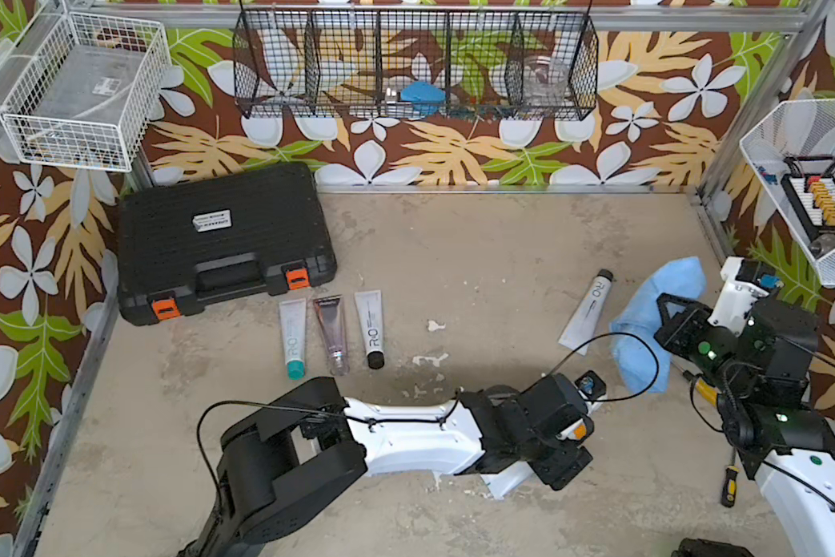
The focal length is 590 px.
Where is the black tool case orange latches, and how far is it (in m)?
(190, 245), 1.059 m
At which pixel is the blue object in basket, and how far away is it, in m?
(424, 97), 0.964 m
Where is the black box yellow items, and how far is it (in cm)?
(812, 183), 86.3 cm
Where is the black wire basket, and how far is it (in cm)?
(312, 55), 99.2 cm
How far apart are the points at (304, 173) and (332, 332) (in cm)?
33.8
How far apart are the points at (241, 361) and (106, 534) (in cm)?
30.0
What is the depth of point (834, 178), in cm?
87.2
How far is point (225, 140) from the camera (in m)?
1.19
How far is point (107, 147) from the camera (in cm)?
79.7
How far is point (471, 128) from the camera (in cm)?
116.3
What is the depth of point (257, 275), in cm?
102.1
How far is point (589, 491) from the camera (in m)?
0.85
